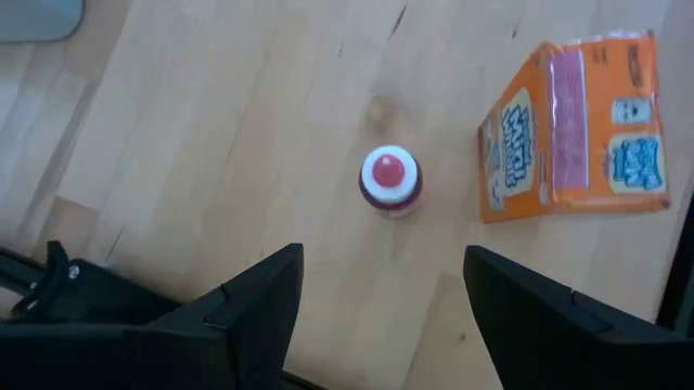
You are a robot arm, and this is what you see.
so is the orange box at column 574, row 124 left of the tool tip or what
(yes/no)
No.
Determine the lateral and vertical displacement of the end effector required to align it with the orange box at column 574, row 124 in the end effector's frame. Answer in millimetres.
76 mm right, 36 mm up.
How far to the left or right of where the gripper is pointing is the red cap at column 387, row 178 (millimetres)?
8 mm right.
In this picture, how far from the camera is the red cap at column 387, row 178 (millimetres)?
169 mm.
